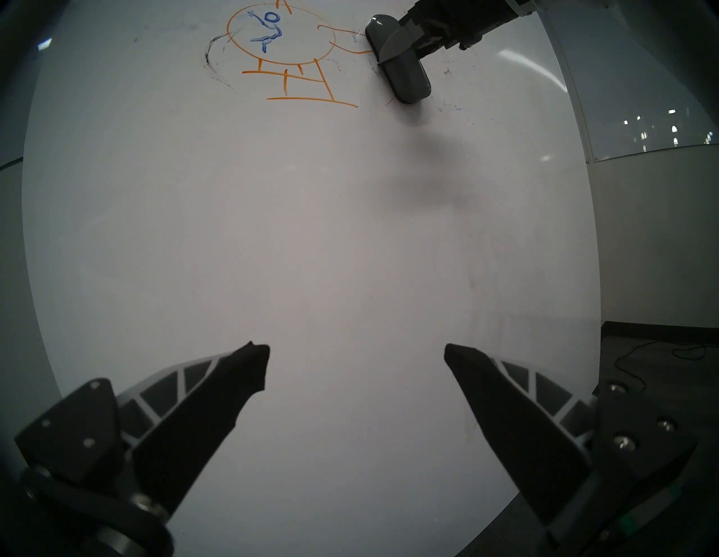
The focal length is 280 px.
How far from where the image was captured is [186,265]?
0.219 m

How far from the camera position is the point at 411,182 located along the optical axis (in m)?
0.349

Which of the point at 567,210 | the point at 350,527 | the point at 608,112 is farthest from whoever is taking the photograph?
the point at 608,112

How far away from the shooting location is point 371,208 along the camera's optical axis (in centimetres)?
31.6

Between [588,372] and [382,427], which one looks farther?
[588,372]

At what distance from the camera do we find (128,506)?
0.119 ft

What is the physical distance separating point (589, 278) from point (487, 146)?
556mm

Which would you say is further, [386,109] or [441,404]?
[441,404]

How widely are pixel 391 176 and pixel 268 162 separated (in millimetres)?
151

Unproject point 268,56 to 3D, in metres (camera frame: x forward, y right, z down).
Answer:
(0.254, -0.093, -0.231)

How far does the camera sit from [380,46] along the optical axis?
1.021 feet

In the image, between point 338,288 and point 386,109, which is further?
point 386,109

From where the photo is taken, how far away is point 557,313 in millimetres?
573

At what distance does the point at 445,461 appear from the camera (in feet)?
1.220

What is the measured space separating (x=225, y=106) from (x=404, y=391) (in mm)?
368

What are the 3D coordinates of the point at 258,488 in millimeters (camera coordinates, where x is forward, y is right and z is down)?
(237, -96, 207)

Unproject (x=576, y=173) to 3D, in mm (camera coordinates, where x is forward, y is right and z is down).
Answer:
(674, 613, -288)

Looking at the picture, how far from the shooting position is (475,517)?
41.8 cm

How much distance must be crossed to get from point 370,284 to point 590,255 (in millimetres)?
776

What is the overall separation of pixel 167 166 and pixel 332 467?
13.32 inches

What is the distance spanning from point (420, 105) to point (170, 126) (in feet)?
1.034

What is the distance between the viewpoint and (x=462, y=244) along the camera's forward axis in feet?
1.310

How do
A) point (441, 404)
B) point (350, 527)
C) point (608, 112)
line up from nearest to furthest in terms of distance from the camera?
1. point (350, 527)
2. point (441, 404)
3. point (608, 112)
